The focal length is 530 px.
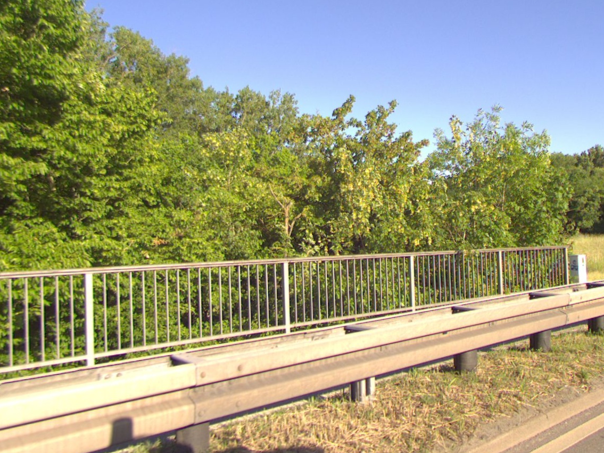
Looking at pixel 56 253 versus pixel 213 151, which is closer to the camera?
pixel 56 253

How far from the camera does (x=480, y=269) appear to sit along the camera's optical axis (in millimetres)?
9550

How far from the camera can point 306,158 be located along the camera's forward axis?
16386 millimetres

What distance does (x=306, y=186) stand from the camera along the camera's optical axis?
48.8 ft

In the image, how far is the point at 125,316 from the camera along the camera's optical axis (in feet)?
35.0

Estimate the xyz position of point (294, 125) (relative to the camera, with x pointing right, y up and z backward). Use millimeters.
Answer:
(-201, 2727, -14828)

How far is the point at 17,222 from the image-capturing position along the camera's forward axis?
8211 millimetres

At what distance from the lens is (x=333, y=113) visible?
51.7 feet

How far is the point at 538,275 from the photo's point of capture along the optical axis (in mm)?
11136

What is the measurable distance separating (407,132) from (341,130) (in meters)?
2.34

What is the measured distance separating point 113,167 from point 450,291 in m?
7.72

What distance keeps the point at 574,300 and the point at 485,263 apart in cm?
491

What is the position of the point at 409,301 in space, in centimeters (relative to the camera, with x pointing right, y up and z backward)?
(201, -133, -982)

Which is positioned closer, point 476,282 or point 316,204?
point 476,282

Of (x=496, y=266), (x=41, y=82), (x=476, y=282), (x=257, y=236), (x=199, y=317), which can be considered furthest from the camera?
(x=199, y=317)

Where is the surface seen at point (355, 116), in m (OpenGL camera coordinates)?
(1.57, 3.10, -15.50)

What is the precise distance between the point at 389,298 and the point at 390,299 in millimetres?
169

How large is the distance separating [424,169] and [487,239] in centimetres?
540

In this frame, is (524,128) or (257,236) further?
(257,236)

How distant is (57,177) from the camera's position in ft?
37.1

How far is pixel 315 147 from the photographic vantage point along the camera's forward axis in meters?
15.0

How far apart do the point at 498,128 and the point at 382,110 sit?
579 cm

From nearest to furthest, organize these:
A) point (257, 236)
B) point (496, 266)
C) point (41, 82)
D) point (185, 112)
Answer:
point (41, 82) → point (496, 266) → point (257, 236) → point (185, 112)
